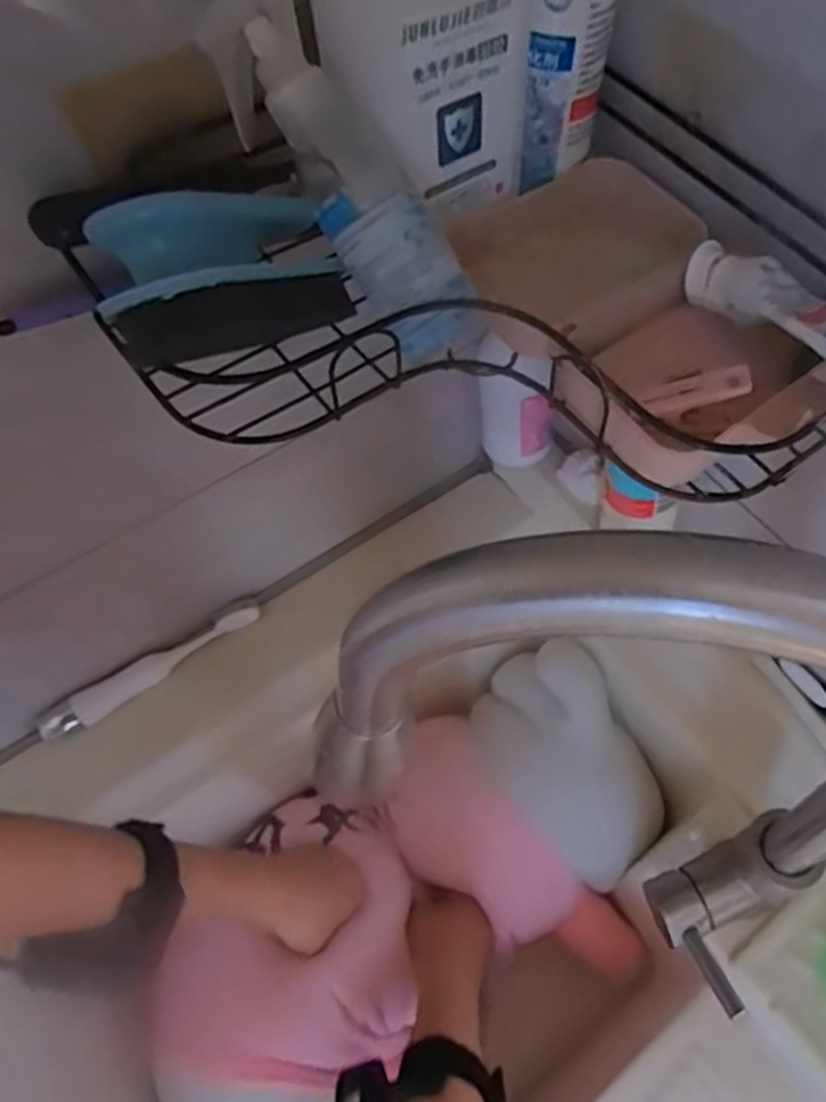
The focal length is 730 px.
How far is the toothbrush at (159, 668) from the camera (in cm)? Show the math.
Edges: (38, 733), (260, 613)
Physical size parallel to the image plane ≈ 19.7 cm
Apparent size = √((260 - 38)² + (733 - 613)²) = 252 px
Distance = focal length × physical size / apparent size = 730 × 19.7 / 252 = 57.1 cm
